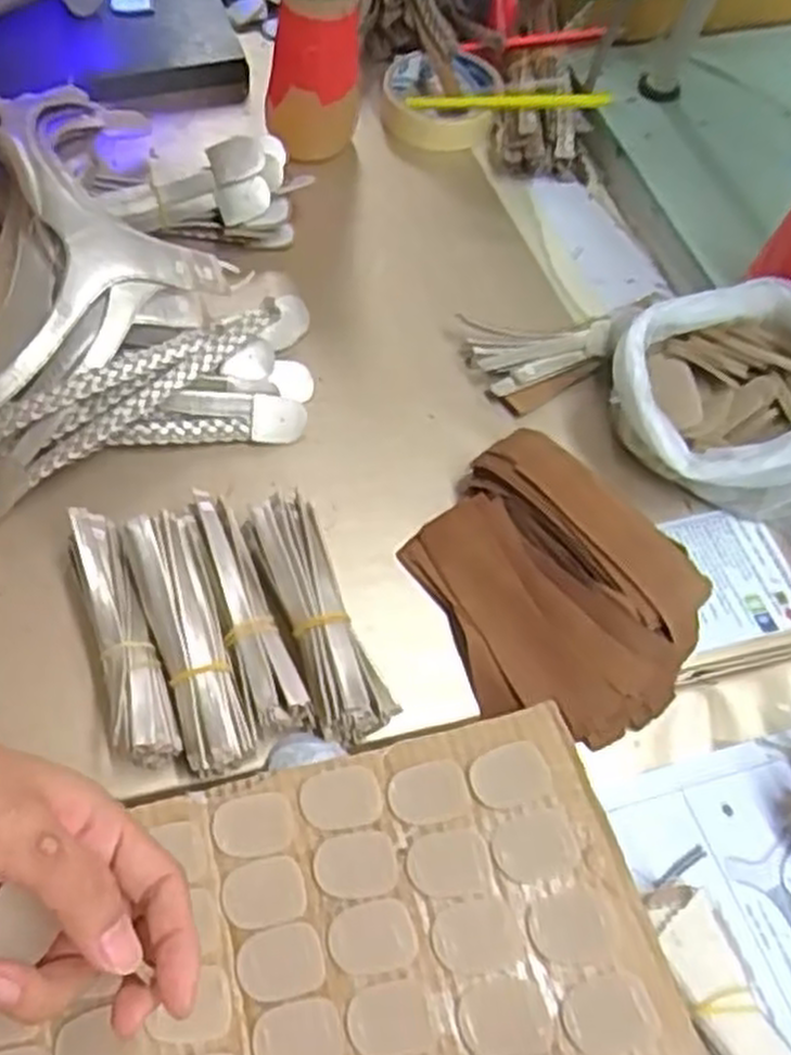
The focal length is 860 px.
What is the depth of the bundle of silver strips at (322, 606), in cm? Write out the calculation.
Edges: (264, 500), (368, 737)
Physical span ≈ 12.9 cm
Span in the image = sqrt((368 - 264)^2 + (737 - 500)^2) = 259 px
Depth = focal length * physical span / span in the image = 860 * 12.9 / 259 = 42.8 cm
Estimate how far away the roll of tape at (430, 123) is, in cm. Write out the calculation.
Edges: (380, 88), (501, 88)
Physical span ≈ 8.8 cm
Span in the image = 501 - 380 = 121 px
Depth = focal length * physical span / span in the image = 860 * 8.8 / 121 = 62.5 cm
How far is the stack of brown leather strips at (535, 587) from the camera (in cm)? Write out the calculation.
Edges: (430, 520), (661, 715)
Physical span ≈ 15.4 cm
Span in the image = sqrt((661 - 430)^2 + (715 - 520)^2) = 302 px
Depth = focal length * physical span / span in the image = 860 * 15.4 / 302 = 43.9 cm
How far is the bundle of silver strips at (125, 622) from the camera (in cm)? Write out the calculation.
Edges: (86, 509), (150, 766)
Physical span ≈ 12.9 cm
Span in the image = sqrt((150 - 86)^2 + (766 - 509)^2) = 265 px
Depth = focal length * physical span / span in the image = 860 * 12.9 / 265 = 41.9 cm
